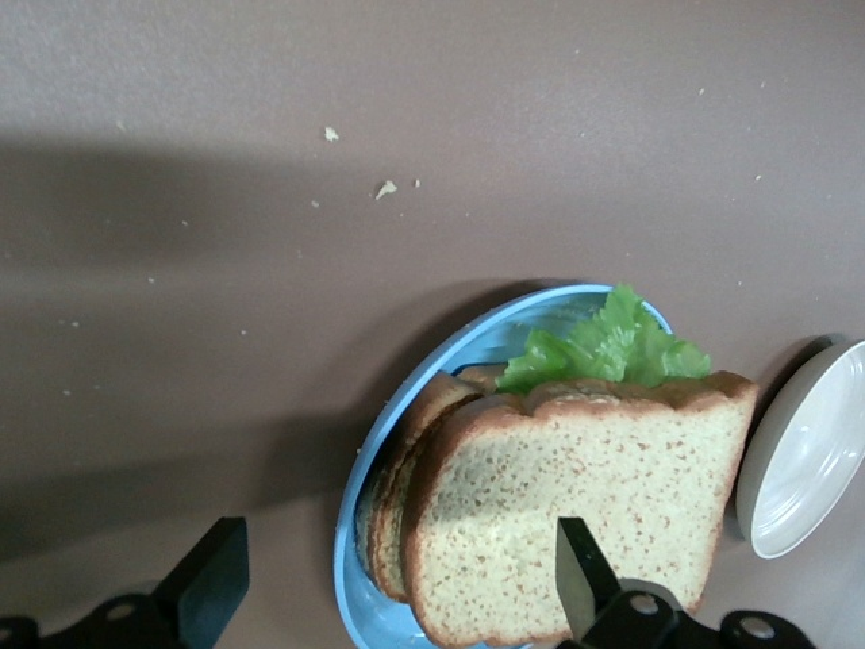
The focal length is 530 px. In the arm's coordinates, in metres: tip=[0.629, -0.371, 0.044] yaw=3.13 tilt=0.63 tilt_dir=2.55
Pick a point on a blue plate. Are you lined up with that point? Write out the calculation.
Blue plate: pixel (380, 622)
Spot straight below the gripper: (364, 476)
Offset right in the image ≈ 0.002 m
Offset up in the image ≈ -0.085 m
Image right, in the arm's axes = (cos(yaw), sin(yaw)) = (cos(3.13), sin(3.13)) = (-1.000, 0.012)
Image up, in the arm's axes = (-sin(yaw), cos(yaw)) = (-0.012, -1.000)
Move = offset right · image right + offset up · image up = 0.002 · (-1.000, 0.012) + (-0.085) · (-0.012, -1.000) = (-0.001, 0.085) m
New position = tip + move = (0.629, -0.371) + (-0.001, 0.085) = (0.628, -0.286) m
Length of the move = √((-0.001)² + 0.085²) = 0.085 m
Lined up (within 0.02 m)? 0.085 ≥ 0.02, so no
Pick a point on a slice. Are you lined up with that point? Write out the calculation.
Slice: pixel (638, 460)
Spot straight below the gripper: (364, 476)
Offset right in the image ≈ 0.102 m
Offset up in the image ≈ -0.012 m (measured in the arm's xy plane; from this camera angle, the point appears above the landing spot)
Image right, in the arm's axes = (cos(yaw), sin(yaw)) = (cos(3.13), sin(3.13)) = (-1.000, 0.012)
Image up, in the arm's axes = (-sin(yaw), cos(yaw)) = (-0.012, -1.000)
Move = offset right · image right + offset up · image up = 0.102 · (-1.000, 0.012) + (-0.012) · (-0.012, -1.000) = (-0.102, 0.013) m
New position = tip + move = (0.629, -0.371) + (-0.102, 0.013) = (0.527, -0.358) m
Length of the move = √((-0.102)² + 0.013²) = 0.103 m
Lined up (within 0.02 m)? 0.103 ≥ 0.02, so no
